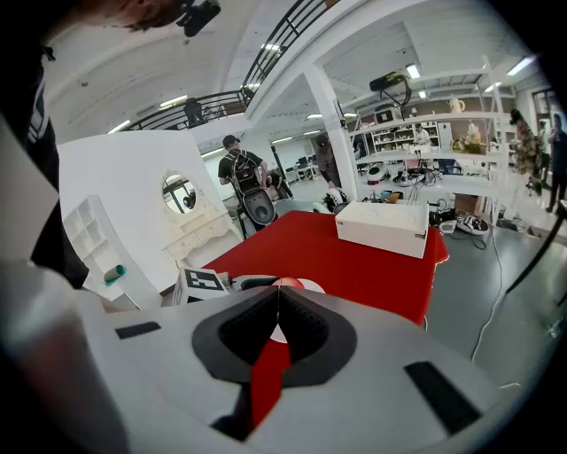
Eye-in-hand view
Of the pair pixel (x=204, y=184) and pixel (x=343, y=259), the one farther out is pixel (x=204, y=184).
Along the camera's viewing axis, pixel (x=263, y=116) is 9.4 feet out.
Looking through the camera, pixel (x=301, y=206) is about 10.5 feet away.
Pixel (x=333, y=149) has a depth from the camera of 6.2 feet.
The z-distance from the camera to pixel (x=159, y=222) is 4.8 feet.
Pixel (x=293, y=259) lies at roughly 1.4 feet from the camera.
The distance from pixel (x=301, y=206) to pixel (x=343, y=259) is 9.6 feet.
